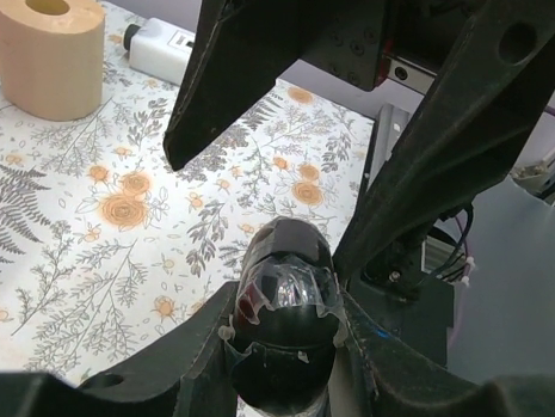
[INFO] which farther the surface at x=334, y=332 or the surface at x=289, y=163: The surface at x=289, y=163.
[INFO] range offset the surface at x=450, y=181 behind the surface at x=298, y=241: 4.0 cm.
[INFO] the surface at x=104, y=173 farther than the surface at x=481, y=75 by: 38.1 cm.
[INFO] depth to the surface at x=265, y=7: 17.3 cm.
